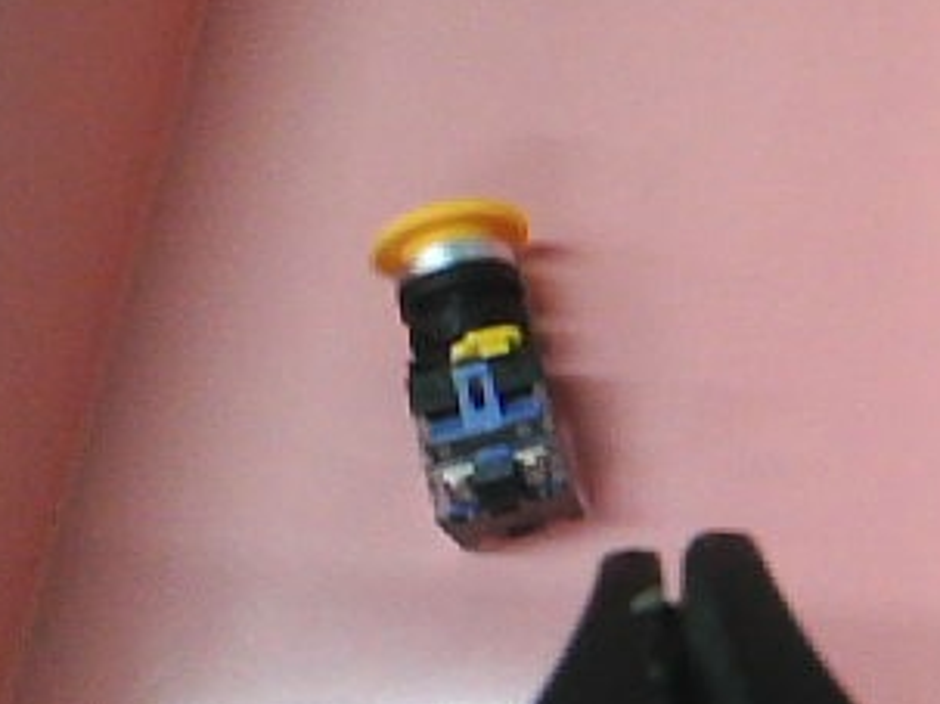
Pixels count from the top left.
The maximum extent of the button is roughly 79 mm.
The true width of the button is 31 mm.
